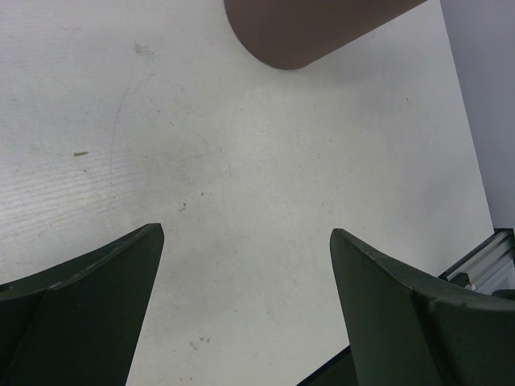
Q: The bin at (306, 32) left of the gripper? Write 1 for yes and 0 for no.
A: 0
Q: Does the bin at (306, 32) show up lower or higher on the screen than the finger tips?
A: higher
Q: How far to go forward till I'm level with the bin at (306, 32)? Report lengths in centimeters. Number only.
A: 26.5
